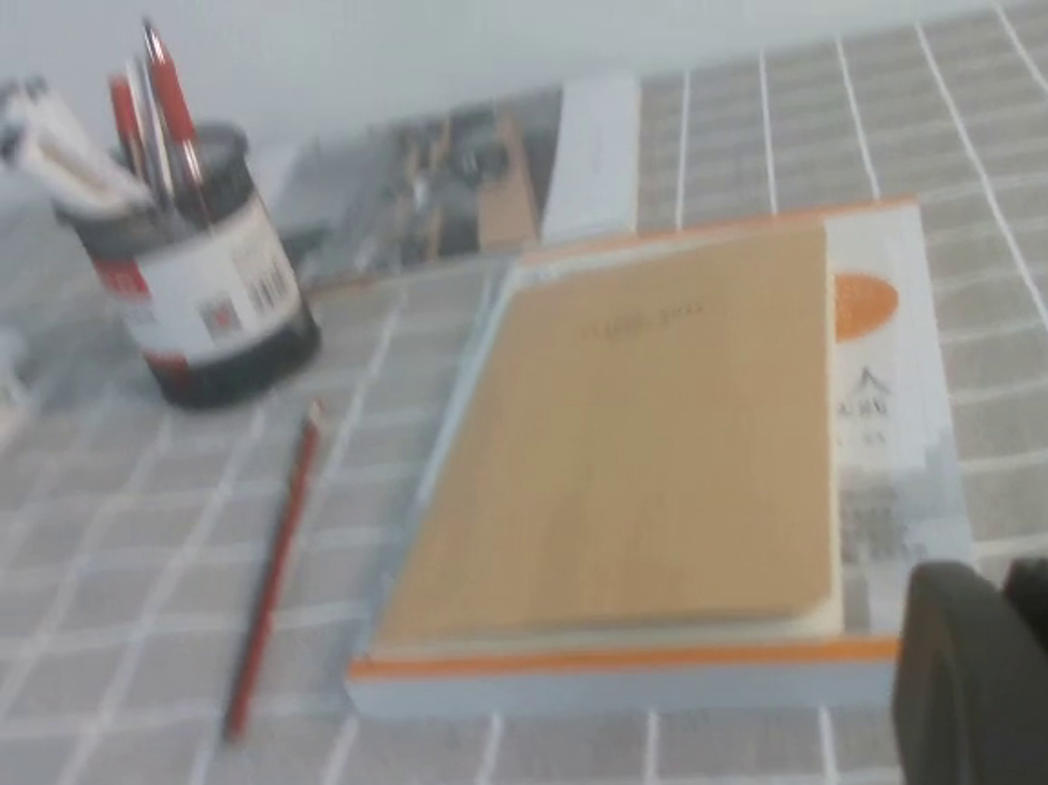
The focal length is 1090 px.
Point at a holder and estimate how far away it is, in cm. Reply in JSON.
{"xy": [209, 289], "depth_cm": 49.3}
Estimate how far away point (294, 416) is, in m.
0.501
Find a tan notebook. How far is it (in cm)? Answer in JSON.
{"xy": [635, 445], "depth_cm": 36.9}
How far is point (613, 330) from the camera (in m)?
0.433
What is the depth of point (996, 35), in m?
0.649
